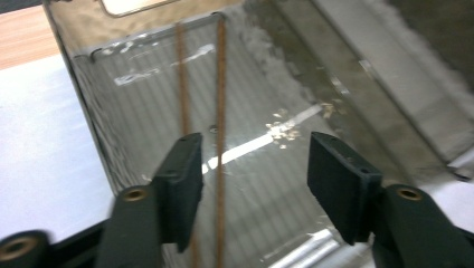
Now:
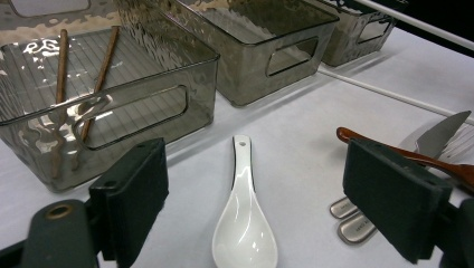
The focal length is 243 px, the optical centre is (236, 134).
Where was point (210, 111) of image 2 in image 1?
hidden
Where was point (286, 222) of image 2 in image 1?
out of view
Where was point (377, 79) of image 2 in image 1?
out of view
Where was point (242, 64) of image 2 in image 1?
[430, 179]
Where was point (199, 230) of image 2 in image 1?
out of view
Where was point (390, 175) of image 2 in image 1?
on the gripper
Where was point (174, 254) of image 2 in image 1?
out of view
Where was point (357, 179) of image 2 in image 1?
on the gripper
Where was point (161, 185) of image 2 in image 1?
on the gripper
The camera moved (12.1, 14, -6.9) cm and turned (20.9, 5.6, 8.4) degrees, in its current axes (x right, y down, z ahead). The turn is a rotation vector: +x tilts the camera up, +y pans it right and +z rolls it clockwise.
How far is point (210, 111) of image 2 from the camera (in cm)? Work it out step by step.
Same point in image 1: hidden, so can't triangulate
Depth ~ 23.5 cm
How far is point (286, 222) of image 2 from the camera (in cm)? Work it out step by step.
Same point in image 1: out of view, so can't triangulate
Depth ~ 18.6 cm
